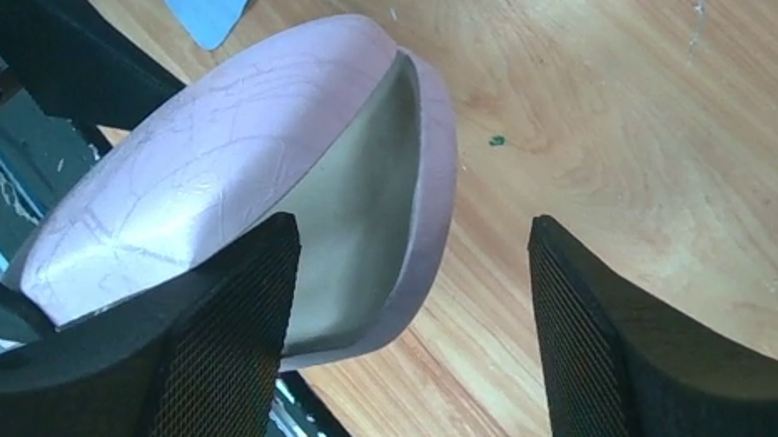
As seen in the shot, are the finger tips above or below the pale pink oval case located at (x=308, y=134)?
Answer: Below.
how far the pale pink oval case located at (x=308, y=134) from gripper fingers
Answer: 2.9 cm.
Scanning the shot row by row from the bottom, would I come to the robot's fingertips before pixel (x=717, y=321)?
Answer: No.
